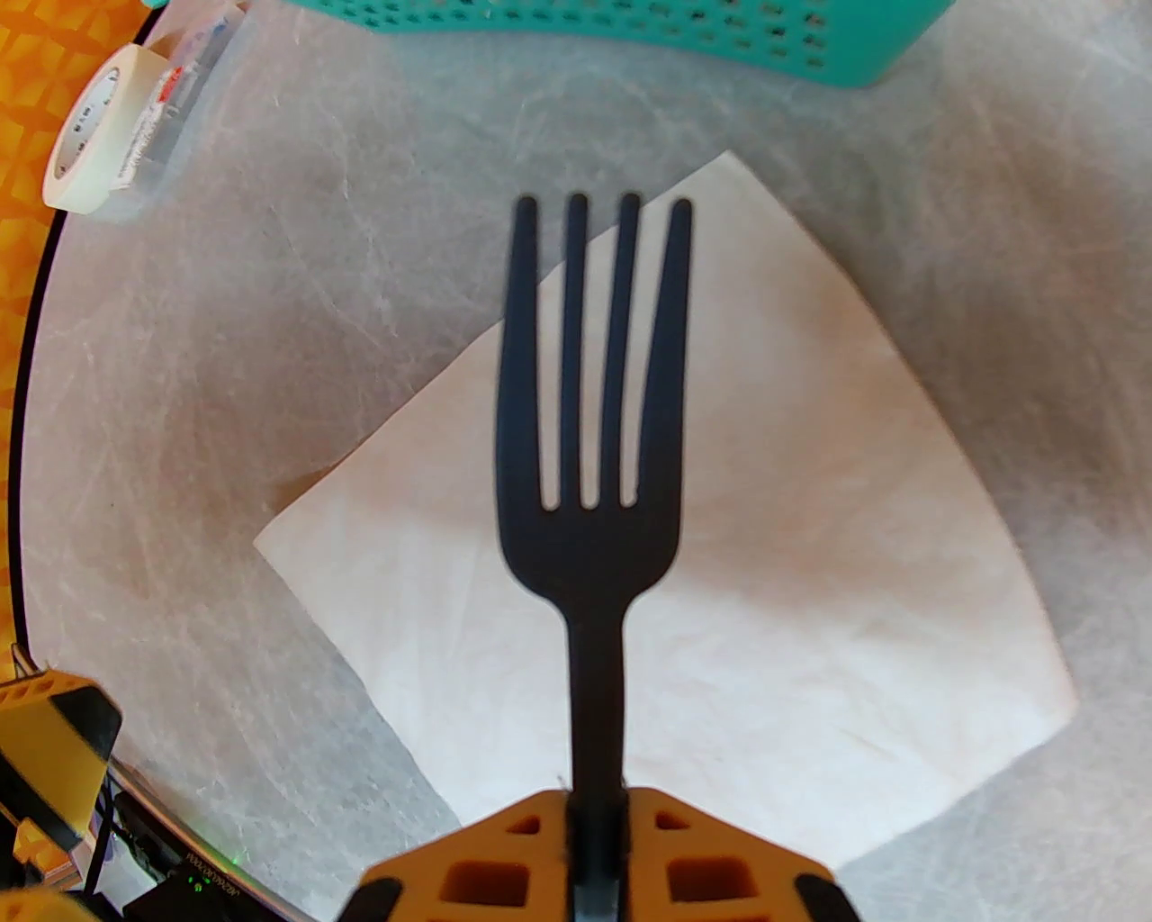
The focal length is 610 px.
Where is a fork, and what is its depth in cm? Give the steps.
Pixel: (589, 562)
Opposite edges: (503, 553), (673, 560)
Size in pixels = sqrt((673 - 503)^2 + (560 - 553)^2) = 170 px
Real size: about 2.2 cm
Depth = focal length * real size / size in pixels = 610 * 2.2 / 170 = 7.9 cm
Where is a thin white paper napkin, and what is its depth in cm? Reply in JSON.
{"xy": [841, 655], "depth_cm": 14.9}
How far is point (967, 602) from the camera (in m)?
0.14
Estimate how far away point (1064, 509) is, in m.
0.13
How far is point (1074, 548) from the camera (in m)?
0.13
